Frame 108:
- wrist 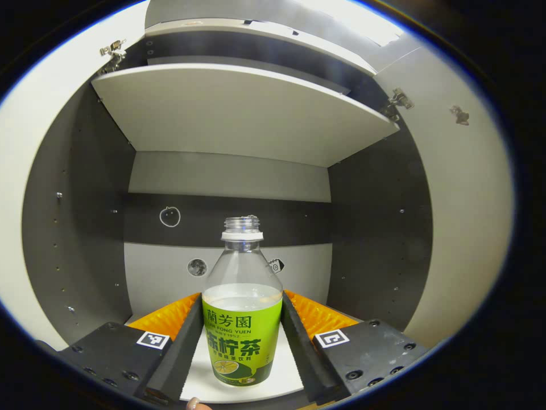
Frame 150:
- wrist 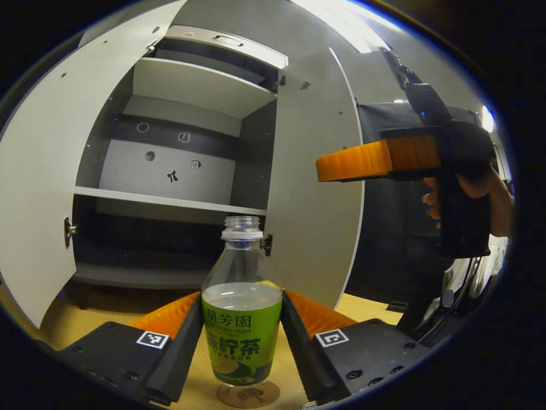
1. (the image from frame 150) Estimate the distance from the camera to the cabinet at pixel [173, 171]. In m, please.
0.572 m.
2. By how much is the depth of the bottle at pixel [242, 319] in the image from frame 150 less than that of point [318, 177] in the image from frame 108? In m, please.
0.389 m.
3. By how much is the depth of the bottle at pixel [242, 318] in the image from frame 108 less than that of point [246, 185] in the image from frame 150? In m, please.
0.532 m.
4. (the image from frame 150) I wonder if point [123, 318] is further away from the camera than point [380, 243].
No.
